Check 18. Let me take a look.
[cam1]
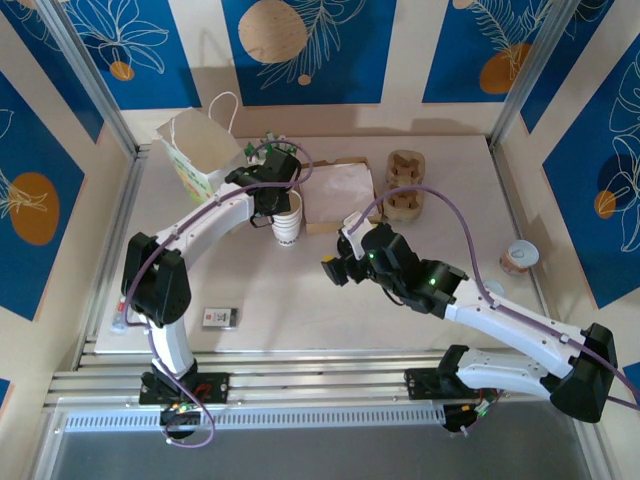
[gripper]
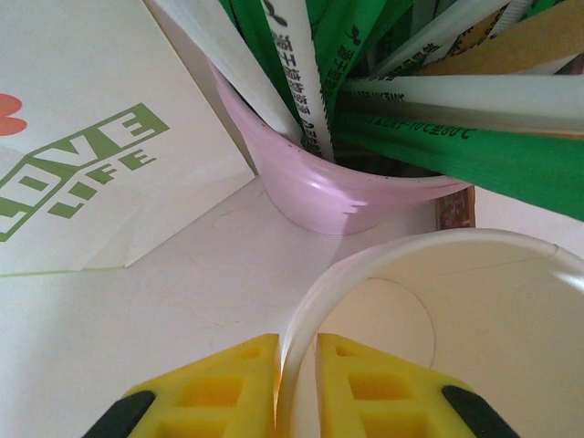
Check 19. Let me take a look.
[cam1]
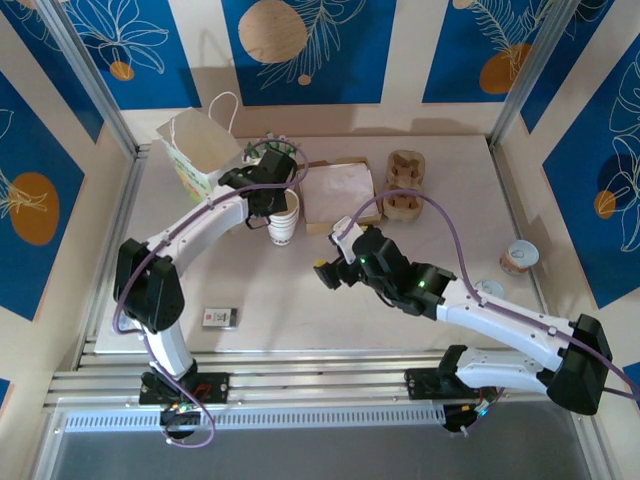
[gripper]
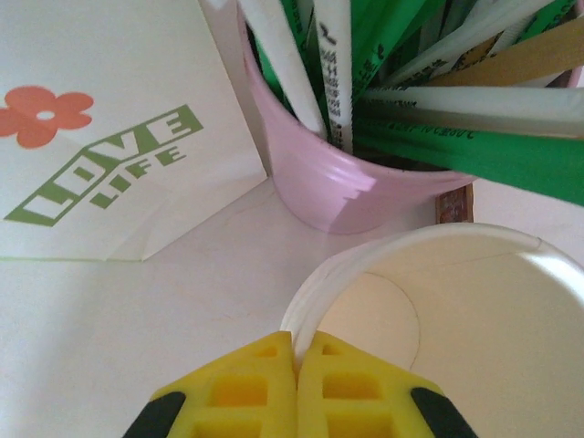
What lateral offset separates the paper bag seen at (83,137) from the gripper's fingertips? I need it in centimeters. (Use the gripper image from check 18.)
6.6 cm left
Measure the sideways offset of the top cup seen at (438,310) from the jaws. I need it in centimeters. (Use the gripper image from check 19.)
5.9 cm right
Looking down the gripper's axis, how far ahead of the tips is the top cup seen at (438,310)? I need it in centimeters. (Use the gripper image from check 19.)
4.9 cm
